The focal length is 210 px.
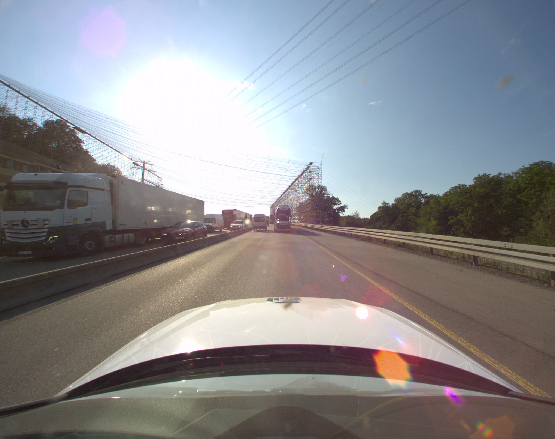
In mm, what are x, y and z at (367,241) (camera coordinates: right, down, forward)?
(6022, 1577, 14602)

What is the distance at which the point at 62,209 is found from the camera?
27.5 ft

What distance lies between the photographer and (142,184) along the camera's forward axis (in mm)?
13216

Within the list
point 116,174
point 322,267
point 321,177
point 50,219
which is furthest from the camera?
point 321,177

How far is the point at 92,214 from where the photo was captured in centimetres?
968

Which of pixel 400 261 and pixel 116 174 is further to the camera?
pixel 116 174

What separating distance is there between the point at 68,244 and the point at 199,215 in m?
14.4

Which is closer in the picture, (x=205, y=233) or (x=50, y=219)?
(x=50, y=219)

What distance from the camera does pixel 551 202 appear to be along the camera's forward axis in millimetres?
36066

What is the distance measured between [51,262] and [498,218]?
7282cm

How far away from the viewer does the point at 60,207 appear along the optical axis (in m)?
8.42

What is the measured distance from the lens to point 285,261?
778cm

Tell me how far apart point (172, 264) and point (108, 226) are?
6.02 meters

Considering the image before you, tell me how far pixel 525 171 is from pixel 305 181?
49.0 m

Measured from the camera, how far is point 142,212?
13.1 m

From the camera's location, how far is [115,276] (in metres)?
5.99

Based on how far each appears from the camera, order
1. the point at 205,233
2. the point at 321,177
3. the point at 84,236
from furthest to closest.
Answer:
the point at 321,177 > the point at 205,233 > the point at 84,236

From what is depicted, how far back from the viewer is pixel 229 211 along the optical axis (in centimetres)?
4109

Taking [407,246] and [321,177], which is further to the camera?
[321,177]

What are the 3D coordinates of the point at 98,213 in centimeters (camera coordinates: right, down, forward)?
(-880, -23, 997)

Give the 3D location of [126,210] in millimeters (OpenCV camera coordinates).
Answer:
(-8773, -425, 11725)

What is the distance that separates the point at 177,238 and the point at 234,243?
11.9 ft

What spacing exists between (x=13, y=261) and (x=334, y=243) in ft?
49.7
